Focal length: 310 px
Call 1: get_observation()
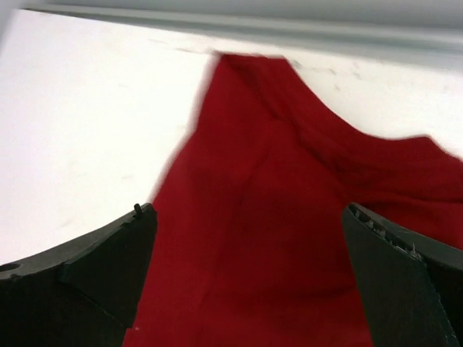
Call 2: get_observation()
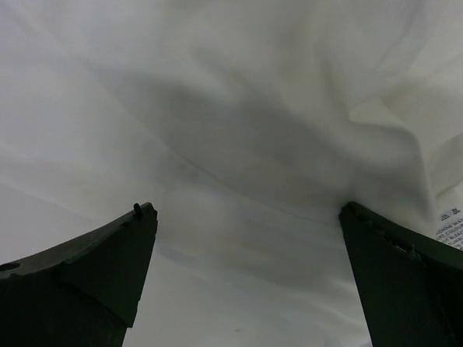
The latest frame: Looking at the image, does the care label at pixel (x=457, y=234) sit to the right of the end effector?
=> Yes.
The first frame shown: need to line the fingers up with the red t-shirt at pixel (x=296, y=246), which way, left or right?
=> Right.
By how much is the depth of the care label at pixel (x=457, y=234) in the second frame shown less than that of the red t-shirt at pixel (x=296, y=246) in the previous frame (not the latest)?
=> 3.3 inches.
